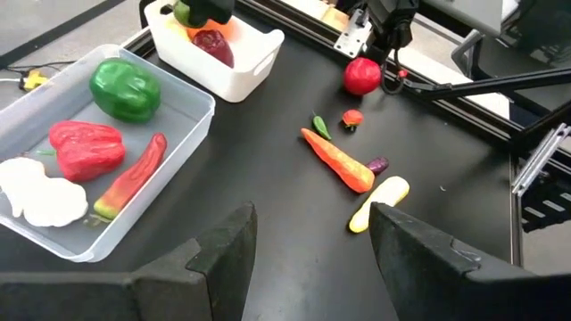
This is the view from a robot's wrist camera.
> Sliding a ruler held flat across the picture from its top edge downward, which of the red pepper near (86, 143) or the green pepper near (123, 85) does the ruler reach first?
The green pepper.
> Would at least one of these be false in the camera view: 'the green pepper near (123, 85) is left of the gripper', 'the gripper is right of the green pepper near (123, 85)'?
No.
> If the photo is cropped starting at the upper edge, would the green pepper near (123, 85) be removed before the red pepper near (86, 143)?
Yes.
